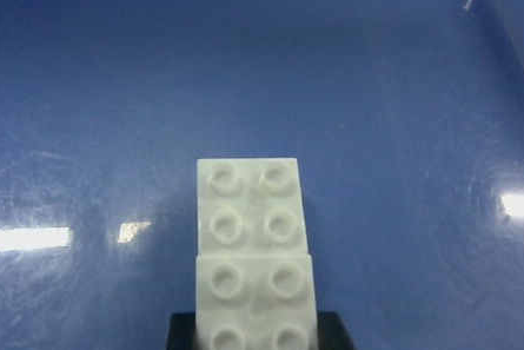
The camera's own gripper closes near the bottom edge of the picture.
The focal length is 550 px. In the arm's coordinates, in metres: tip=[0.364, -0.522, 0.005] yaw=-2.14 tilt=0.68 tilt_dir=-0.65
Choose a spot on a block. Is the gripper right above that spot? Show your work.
Block: at (250, 197)
Going straight down, the gripper lands at: (254, 346)
Offset right in the image: about -0.001 m
Offset up in the image: about 0.039 m
Image right, in the arm's axes = (cos(yaw), sin(yaw)) = (cos(-2.14), sin(-2.14)) = (-0.539, -0.842)
Image up, in the arm's axes = (-sin(yaw), cos(yaw)) = (0.842, -0.539)
Move = offset right * image right + offset up * image up = -0.001 * (-0.539, -0.842) + 0.039 * (0.842, -0.539) = (0.033, -0.020) m
Target = tip + move = (0.364, -0.522) + (0.033, -0.020) = (0.397, -0.542) m
Length of the move = sqrt(0.033^2 + (-0.020)^2) = 0.039 m
Lined up (within 0.02 m)? 0.039 >= 0.02, so no
